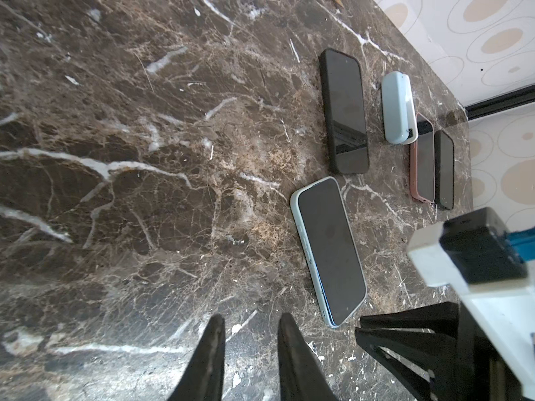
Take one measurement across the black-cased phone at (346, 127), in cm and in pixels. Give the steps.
Real size ~ 15.2 cm
Edges: (338, 51), (351, 174)
Size in pixels = sqrt((351 - 338)**2 + (174 - 51)**2) = 124 px
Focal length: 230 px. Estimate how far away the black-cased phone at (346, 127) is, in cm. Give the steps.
Depth = focal length * real size / size in pixels = 230 * 15.2 / 124 = 28.2 cm
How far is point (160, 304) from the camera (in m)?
0.166
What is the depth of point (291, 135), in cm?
25.2
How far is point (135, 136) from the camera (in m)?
0.166
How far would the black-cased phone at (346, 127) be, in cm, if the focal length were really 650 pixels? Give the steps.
Depth = focal length * real size / size in pixels = 650 * 15.2 / 124 = 79.7 cm
